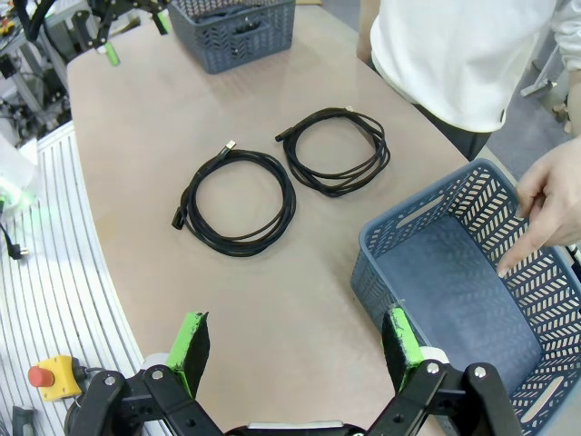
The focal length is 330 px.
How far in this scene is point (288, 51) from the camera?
2.135 ft

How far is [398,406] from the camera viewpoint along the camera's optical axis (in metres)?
0.077

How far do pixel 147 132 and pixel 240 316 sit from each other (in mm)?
373

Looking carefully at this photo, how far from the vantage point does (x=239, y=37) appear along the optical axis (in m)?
0.562

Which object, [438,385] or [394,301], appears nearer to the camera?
[438,385]

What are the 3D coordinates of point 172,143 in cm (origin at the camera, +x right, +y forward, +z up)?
(-20.4, 52.9, 13.9)

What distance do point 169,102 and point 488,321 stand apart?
66.2 centimetres

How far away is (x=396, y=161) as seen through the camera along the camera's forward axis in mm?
514

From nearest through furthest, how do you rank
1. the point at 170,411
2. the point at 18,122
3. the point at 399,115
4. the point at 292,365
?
the point at 170,411, the point at 292,365, the point at 399,115, the point at 18,122

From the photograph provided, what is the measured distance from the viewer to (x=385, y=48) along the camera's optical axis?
0.560 meters

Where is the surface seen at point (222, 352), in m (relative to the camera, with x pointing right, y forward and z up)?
(-0.084, 0.380, -0.158)

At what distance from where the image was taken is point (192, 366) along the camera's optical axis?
0.112 meters

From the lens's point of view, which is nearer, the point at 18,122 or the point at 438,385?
the point at 438,385

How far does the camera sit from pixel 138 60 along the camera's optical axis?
0.653 meters

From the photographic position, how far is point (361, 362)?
375 mm

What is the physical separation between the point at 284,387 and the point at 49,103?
7.628 ft

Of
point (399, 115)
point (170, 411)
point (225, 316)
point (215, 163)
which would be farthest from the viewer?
point (399, 115)

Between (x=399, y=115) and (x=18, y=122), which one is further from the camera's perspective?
(x=18, y=122)

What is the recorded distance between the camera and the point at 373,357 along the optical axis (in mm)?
377

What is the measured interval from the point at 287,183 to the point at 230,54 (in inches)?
12.59

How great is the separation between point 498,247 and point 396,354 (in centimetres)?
38.4

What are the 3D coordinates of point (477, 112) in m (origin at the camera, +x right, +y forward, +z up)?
(0.330, 0.493, 0.199)

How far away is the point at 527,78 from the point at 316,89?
2.776 m
